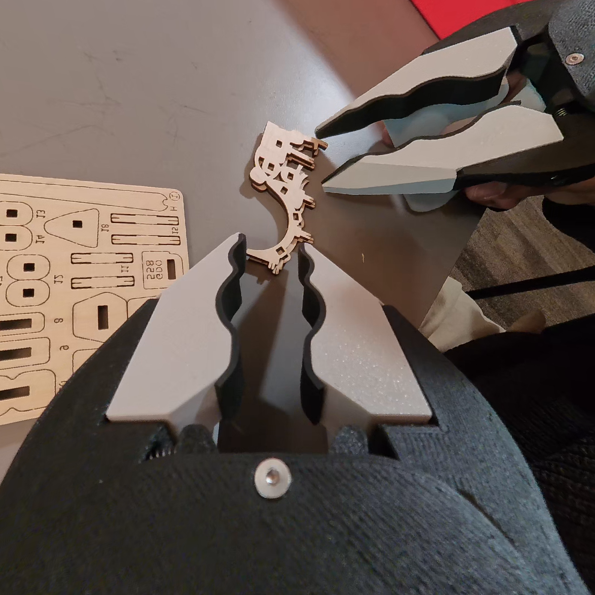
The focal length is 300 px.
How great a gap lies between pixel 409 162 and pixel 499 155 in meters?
0.036

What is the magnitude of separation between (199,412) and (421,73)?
0.185m

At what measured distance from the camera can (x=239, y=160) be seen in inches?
6.18

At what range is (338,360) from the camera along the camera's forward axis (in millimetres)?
78

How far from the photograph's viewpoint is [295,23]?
0.626 feet

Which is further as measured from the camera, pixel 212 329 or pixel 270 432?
pixel 270 432

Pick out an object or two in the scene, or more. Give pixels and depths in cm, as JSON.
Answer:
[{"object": "bench", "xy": [93, 49], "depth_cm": 13.1}]

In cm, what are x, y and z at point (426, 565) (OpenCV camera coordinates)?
(1.7, 3.6, 4.6)

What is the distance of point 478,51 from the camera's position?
0.146 m

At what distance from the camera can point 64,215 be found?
0.371ft

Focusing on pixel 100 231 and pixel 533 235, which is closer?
pixel 100 231

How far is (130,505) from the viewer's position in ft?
0.158

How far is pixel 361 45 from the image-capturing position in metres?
0.215

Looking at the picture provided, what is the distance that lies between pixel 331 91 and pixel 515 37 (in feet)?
0.322

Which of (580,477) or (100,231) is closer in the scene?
(100,231)

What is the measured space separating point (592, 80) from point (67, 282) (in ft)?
0.742

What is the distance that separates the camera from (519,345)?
10.86 inches

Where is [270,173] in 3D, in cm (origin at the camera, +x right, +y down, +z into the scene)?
(-1.6, -6.9, 16.0)
